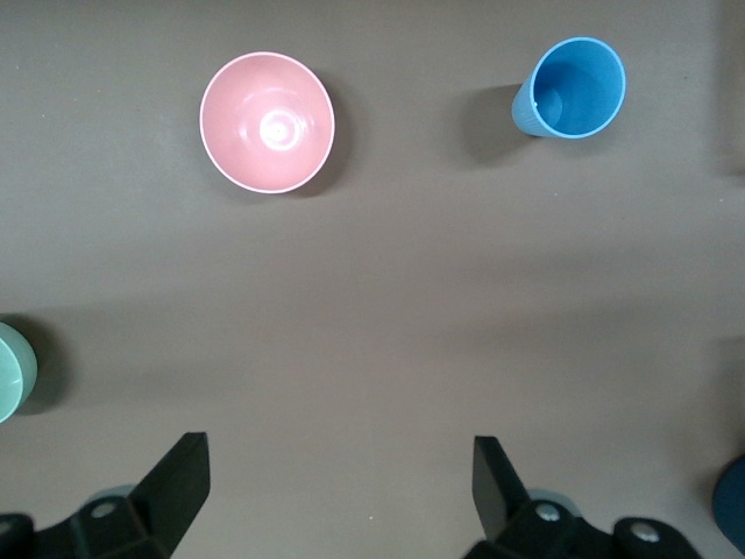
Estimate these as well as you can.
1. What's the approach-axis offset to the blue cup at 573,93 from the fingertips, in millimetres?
~324 millimetres.
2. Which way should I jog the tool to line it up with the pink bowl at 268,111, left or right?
Left.
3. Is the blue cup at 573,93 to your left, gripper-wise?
No.
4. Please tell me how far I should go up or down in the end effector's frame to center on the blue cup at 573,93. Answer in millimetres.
218 millimetres up.
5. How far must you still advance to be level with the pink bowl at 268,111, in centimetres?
~34.7 centimetres.
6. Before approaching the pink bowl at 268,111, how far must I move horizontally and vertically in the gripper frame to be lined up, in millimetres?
101 millimetres to the left, 204 millimetres up.
